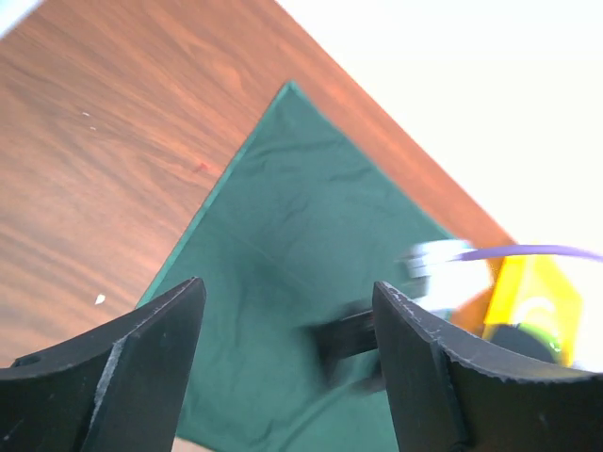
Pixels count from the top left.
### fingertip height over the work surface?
324mm

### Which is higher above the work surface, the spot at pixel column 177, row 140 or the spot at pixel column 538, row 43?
The spot at pixel column 538, row 43

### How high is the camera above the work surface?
457mm

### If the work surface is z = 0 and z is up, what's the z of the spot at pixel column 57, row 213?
0mm

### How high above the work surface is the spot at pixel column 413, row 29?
113mm

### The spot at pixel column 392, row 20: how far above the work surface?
98mm

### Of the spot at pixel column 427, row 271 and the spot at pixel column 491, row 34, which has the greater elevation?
The spot at pixel column 427, row 271

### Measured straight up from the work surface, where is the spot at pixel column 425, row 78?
74mm

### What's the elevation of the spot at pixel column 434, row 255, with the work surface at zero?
260mm

